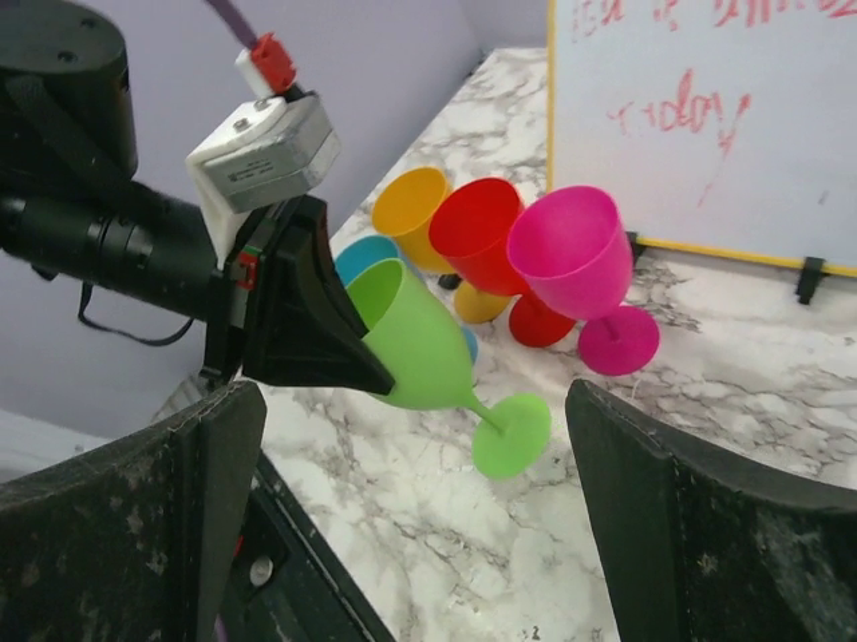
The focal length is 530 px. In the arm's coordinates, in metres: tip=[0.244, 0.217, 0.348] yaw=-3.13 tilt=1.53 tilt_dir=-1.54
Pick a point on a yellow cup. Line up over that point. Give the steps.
Yellow cup: pixel (406, 206)
Spot straight below the gripper: (643, 595)
Gap right in the image ≈ -0.120 m
Gap up in the image ≈ 0.342 m
Image right, in the arm's axes = (cos(yaw), sin(yaw)) = (cos(-3.13), sin(-3.13)) = (-1.000, -0.012)
Image up, in the arm's axes = (-sin(yaw), cos(yaw)) = (0.012, -1.000)
Move = gap right × image right + gap up × image up = -0.120 × (-1.000, -0.012) + 0.342 × (0.012, -1.000) = (0.124, -0.341) m
New position = tip + move = (0.244, 0.217) + (0.124, -0.341) = (0.368, -0.124) m
Distance to move = √(0.124² + (-0.341)²) = 0.363 m
Lined up before moving (within 0.02 m)? 0.363 ≥ 0.02, so no
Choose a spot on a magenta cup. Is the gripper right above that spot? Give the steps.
Magenta cup: pixel (569, 248)
Spot straight below the gripper: (643, 595)
Gap right in the image ≈ 0.022 m (measured in the arm's xy plane; from this camera angle, the point appears left of the landing spot)
Gap up in the image ≈ 0.238 m
Image right, in the arm's axes = (cos(yaw), sin(yaw)) = (cos(-3.13), sin(-3.13)) = (-1.000, -0.012)
Image up, in the arm's axes = (-sin(yaw), cos(yaw)) = (0.012, -1.000)
Move = gap right × image right + gap up × image up = 0.022 × (-1.000, -0.012) + 0.238 × (0.012, -1.000) = (-0.019, -0.238) m
New position = tip + move = (0.244, 0.217) + (-0.019, -0.238) = (0.225, -0.021) m
Distance to move = √((-0.019)² + (-0.238)²) = 0.239 m
Lined up (within 0.02 m)? 0.239 ≥ 0.02, so no
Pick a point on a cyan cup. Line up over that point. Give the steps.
Cyan cup: pixel (372, 248)
Spot straight below the gripper: (643, 595)
Gap right in the image ≈ -0.149 m
Gap up in the image ≈ 0.287 m
Image right, in the arm's axes = (cos(yaw), sin(yaw)) = (cos(-3.13), sin(-3.13)) = (-1.000, -0.012)
Image up, in the arm's axes = (-sin(yaw), cos(yaw)) = (0.012, -1.000)
Move = gap right × image right + gap up × image up = -0.149 × (-1.000, -0.012) + 0.287 × (0.012, -1.000) = (0.152, -0.285) m
New position = tip + move = (0.244, 0.217) + (0.152, -0.285) = (0.396, -0.068) m
Distance to move = √(0.152² + (-0.285)²) = 0.323 m
Lined up before moving (within 0.02 m)? 0.323 ≥ 0.02, so no
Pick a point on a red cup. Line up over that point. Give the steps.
Red cup: pixel (472, 224)
Spot straight below the gripper: (643, 595)
Gap right in the image ≈ -0.055 m
Gap up in the image ≈ 0.290 m
Image right, in the arm's axes = (cos(yaw), sin(yaw)) = (cos(-3.13), sin(-3.13)) = (-1.000, -0.012)
Image up, in the arm's axes = (-sin(yaw), cos(yaw)) = (0.012, -1.000)
Move = gap right × image right + gap up × image up = -0.055 × (-1.000, -0.012) + 0.290 × (0.012, -1.000) = (0.058, -0.289) m
New position = tip + move = (0.244, 0.217) + (0.058, -0.289) = (0.302, -0.072) m
Distance to move = √(0.058² + (-0.289)²) = 0.295 m
Lined up before moving (within 0.02 m)? 0.295 ≥ 0.02, so no
